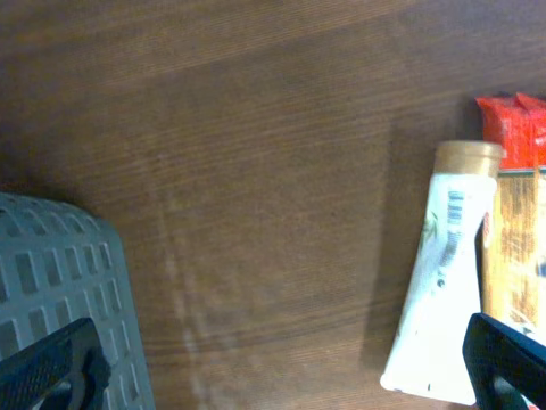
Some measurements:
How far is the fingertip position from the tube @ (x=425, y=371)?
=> 26.6 cm, roughly.
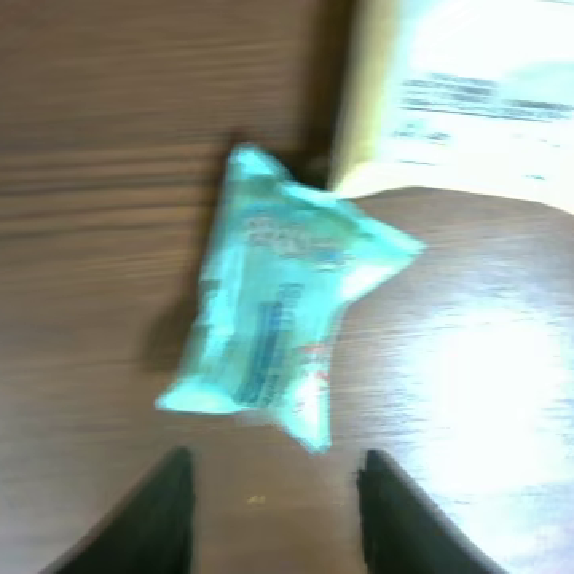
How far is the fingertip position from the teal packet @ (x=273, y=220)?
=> 13.6 cm, roughly.
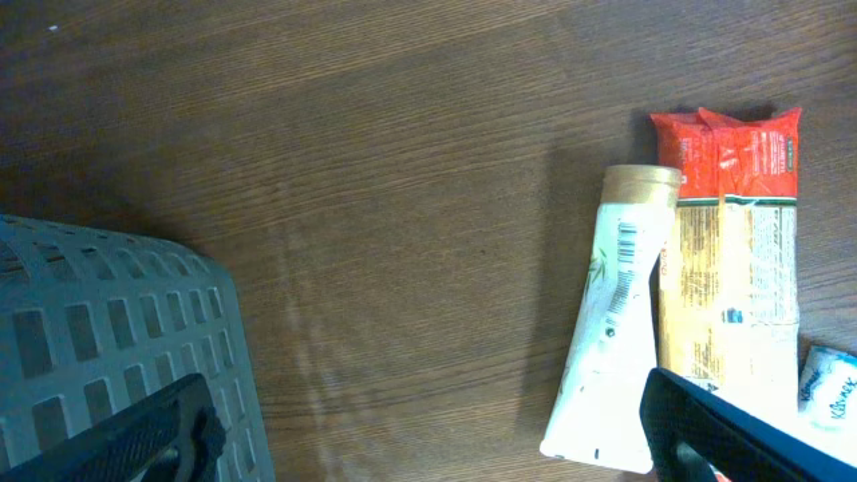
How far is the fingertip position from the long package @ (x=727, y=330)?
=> 27.6 cm, roughly.
